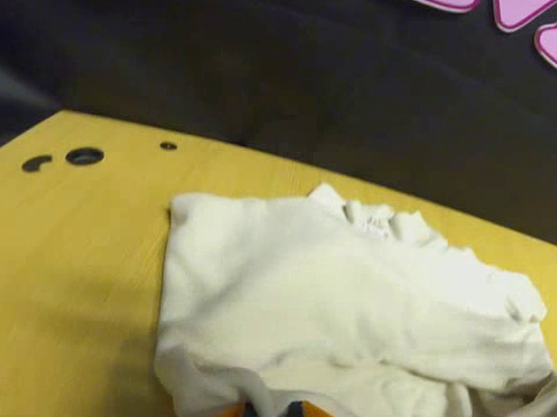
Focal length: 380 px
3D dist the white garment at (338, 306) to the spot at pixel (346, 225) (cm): 10
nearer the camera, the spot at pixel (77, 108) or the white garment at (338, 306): white garment at (338, 306)
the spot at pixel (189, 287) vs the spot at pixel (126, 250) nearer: spot at pixel (189, 287)
